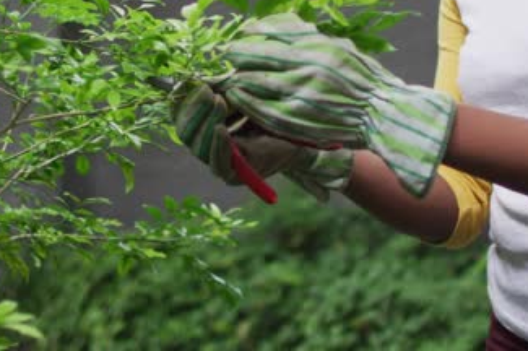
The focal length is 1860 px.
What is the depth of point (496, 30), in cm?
201.9
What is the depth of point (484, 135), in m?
1.68
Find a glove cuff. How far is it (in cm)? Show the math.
Position in the image: (411, 132)
Endpoints: (406, 85), (418, 197)
Span in the image = √((418 - 406)² + (197 - 85)²) = 113 px
Actual span ≈ 10.0 cm
Distance from the camera = focal length × actual span / span in the image = 1860 × 10.0 / 113 = 164.6 cm
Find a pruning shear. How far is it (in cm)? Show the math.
Position in the image: (234, 148)
Endpoints: (164, 77), (275, 202)
Span in the image = √((275 - 164)² + (202 - 77)²) = 167 px
Actual span ≈ 15.6 cm
Distance from the camera = focal length × actual span / span in the image = 1860 × 15.6 / 167 = 173.7 cm
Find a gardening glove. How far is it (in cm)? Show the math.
Position in the image: (337, 98)
Endpoints: (228, 47), (444, 148)
Span in the image = √((444 - 228)² + (148 - 47)²) = 238 px
Actual span ≈ 21.4 cm
Distance from the camera = focal length × actual span / span in the image = 1860 × 21.4 / 238 = 167.2 cm
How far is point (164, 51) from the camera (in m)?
1.82
